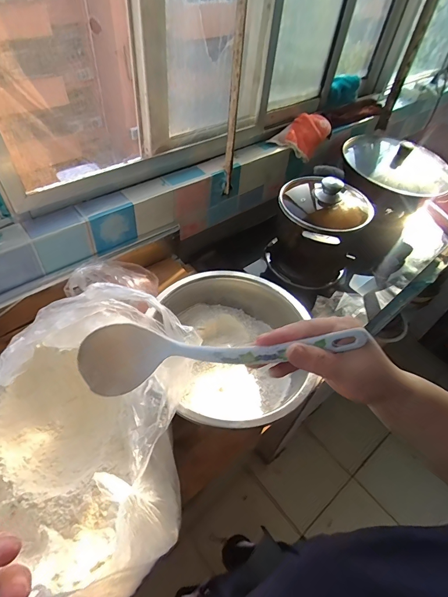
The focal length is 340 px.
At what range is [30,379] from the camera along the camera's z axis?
55.0 cm

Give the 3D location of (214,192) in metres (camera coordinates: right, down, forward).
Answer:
(-0.022, -0.260, 0.840)

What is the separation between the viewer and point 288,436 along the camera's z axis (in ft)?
4.478

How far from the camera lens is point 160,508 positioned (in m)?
0.418

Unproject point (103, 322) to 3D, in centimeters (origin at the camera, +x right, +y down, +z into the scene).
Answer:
(-18.2, 3.7, 52.2)

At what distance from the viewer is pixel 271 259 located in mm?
913

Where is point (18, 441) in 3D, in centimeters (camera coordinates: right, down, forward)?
(-30.0, 21.0, 50.2)

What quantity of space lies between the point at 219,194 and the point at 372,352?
2.151ft

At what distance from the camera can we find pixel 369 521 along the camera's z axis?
1260 mm

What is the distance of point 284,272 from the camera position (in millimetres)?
909

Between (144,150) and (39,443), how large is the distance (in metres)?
0.584

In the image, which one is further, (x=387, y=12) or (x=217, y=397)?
(x=387, y=12)

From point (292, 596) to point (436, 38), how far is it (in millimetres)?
1825

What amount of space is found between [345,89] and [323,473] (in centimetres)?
134.6

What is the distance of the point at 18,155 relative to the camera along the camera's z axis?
0.550m

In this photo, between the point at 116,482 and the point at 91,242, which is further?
the point at 91,242

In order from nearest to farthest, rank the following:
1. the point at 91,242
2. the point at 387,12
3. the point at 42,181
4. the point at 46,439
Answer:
the point at 46,439
the point at 42,181
the point at 91,242
the point at 387,12

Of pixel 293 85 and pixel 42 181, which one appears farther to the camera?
pixel 293 85

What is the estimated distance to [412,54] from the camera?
1.080 m

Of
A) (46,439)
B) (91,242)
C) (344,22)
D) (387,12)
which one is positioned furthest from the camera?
(387,12)

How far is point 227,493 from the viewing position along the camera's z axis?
1.259 metres

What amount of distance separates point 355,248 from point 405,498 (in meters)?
1.005

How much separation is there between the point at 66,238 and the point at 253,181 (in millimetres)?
521
